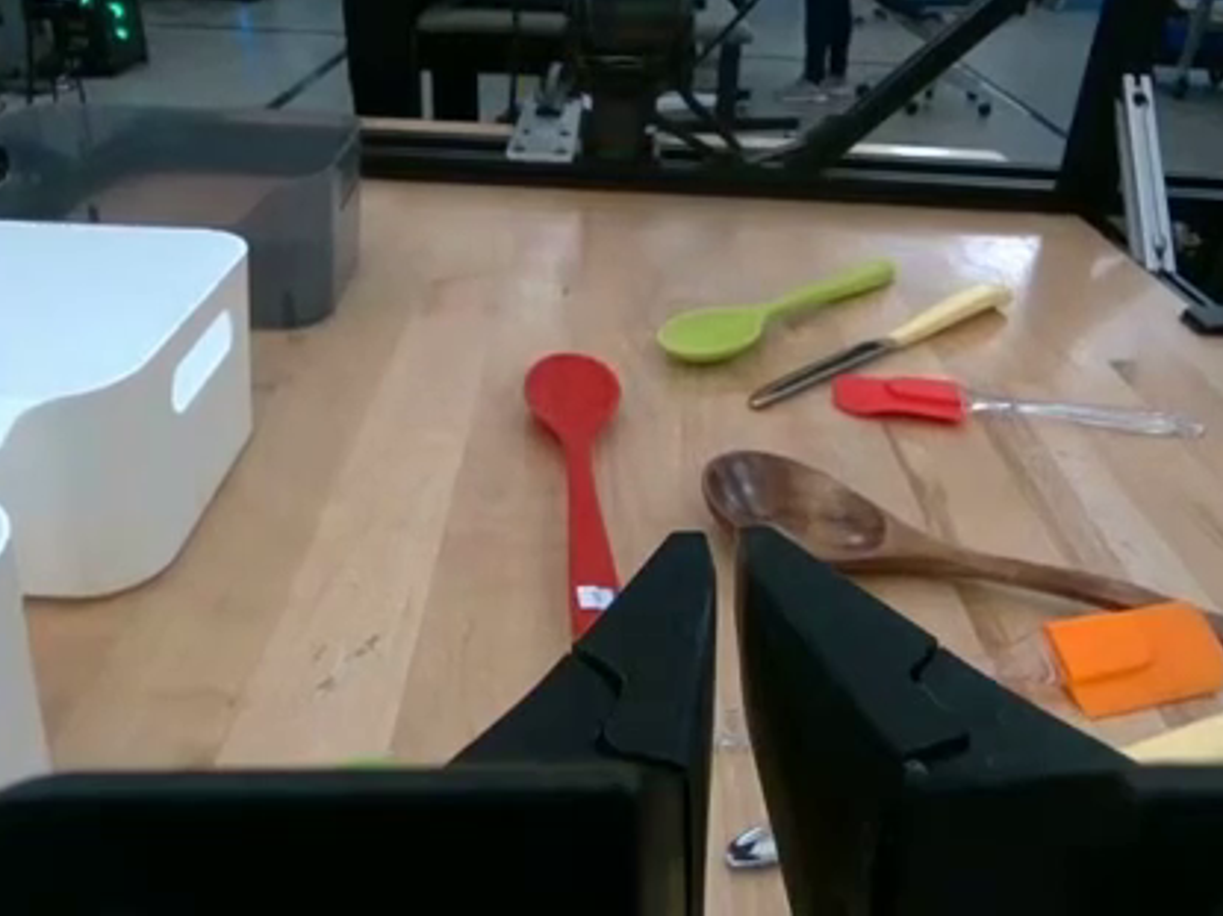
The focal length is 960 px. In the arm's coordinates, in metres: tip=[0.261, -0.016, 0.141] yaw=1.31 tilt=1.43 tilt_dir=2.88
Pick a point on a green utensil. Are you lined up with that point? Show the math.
Green utensil: pixel (708, 337)
Going straight down, the gripper lands: below the image
Offset right in the image ≈ 0.036 m
Offset up in the image ≈ 0.353 m
Image right, in the arm's axes = (cos(yaw), sin(yaw)) = (cos(1.31), sin(1.31)) = (0.258, 0.966)
Image up, in the arm's axes = (-sin(yaw), cos(yaw)) = (-0.966, 0.258)
Move = offset right * image right + offset up * image up = 0.036 * (0.258, 0.966) + 0.353 * (-0.966, 0.258) = (-0.332, 0.126) m
New position = tip + move = (0.261, -0.016) + (-0.332, 0.126) = (-0.071, 0.110) m
Distance to move = sqrt((-0.332)^2 + 0.126^2) = 0.355 m
Lined up (within 0.02 m)? 0.355 >= 0.02, so no
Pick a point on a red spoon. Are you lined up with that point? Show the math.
Red spoon: pixel (570, 381)
Going straight down, the gripper lands: below the image
Offset right in the image ≈ -0.030 m
Offset up in the image ≈ 0.298 m
Image right, in the arm's axes = (cos(yaw), sin(yaw)) = (cos(1.31), sin(1.31)) = (0.258, 0.966)
Image up, in the arm's axes = (-sin(yaw), cos(yaw)) = (-0.966, 0.258)
Move = offset right * image right + offset up * image up = -0.030 * (0.258, 0.966) + 0.298 * (-0.966, 0.258) = (-0.296, 0.048) m
New position = tip + move = (0.261, -0.016) + (-0.296, 0.048) = (-0.035, 0.032) m
Distance to move = sqrt((-0.296)^2 + 0.048^2) = 0.300 m
Lined up (within 0.02 m)? 0.300 >= 0.02, so no
